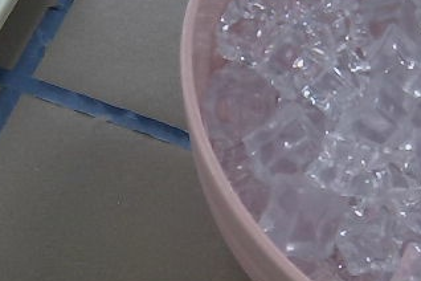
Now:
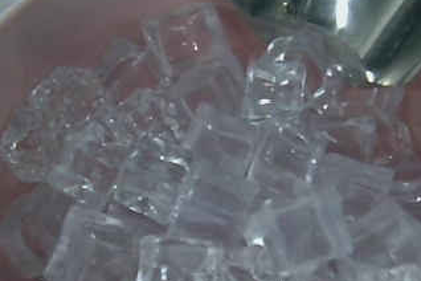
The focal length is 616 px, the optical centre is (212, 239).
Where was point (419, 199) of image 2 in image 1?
out of view
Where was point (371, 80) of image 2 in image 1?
moved
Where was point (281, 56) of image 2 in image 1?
out of view
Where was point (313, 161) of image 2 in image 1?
out of view
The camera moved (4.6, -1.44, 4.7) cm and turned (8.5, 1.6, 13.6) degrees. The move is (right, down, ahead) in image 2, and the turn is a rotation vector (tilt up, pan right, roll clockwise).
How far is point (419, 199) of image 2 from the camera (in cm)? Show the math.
Match in image 1: out of view, so can't triangulate
Estimated depth ≈ 20.9 cm
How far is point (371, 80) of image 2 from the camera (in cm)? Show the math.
Match in image 1: it moved, so can't triangulate
Estimated depth ≈ 21.6 cm
